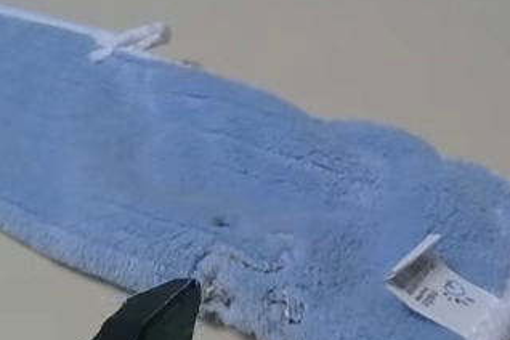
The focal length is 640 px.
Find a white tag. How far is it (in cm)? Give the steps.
Position in the image: (432, 287)
Edges: (407, 254), (473, 326)
Size in pixels = √((473 − 407)² + (326 − 254)²) = 98 px
Real size ≈ 3.0 cm
Depth = focal length × real size ÷ size in pixels = 640 × 3.0 ÷ 98 = 19.6 cm
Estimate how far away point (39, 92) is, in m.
0.292
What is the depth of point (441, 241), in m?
0.209
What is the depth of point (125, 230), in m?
0.240
